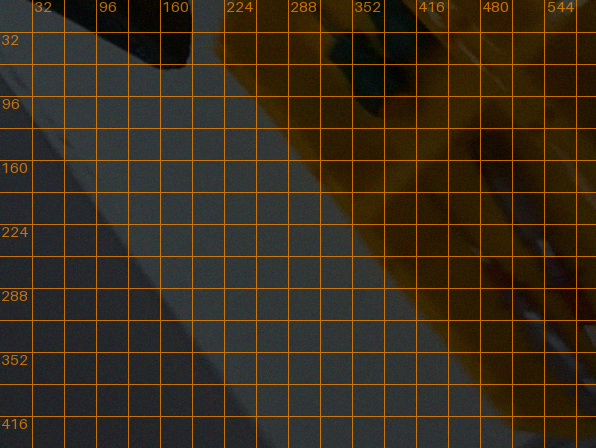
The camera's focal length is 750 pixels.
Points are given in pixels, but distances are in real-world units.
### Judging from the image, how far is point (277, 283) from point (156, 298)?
It comes to 12.5 cm.

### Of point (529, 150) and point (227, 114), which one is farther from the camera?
I think point (227, 114).

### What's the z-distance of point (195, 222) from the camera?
I'd say 60.1 cm.

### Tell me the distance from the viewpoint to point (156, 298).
Roughly 64.0 cm.

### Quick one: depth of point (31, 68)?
Somewhere near 67.4 cm.

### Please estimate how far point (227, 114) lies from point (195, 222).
I'd say 9.5 cm.

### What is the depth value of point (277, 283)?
The camera is 56.6 cm from point (277, 283).

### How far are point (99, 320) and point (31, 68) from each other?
Somewhere around 23.6 cm.

